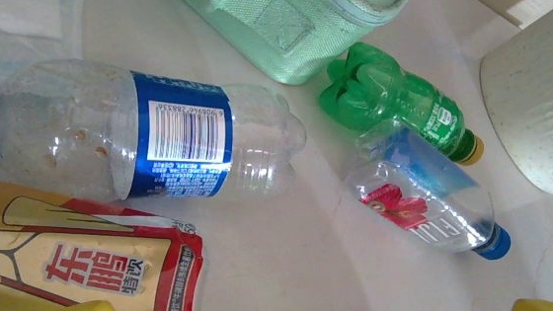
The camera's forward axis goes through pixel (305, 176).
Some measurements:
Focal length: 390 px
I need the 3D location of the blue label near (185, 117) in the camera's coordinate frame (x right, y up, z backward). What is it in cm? (-5.1, 2.5, -16.4)
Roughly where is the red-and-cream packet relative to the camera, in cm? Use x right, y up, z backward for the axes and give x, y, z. (-7.8, -2.4, -12.4)
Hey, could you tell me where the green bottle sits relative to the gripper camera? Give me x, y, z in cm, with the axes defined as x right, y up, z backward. (4.5, 5.8, -27.1)
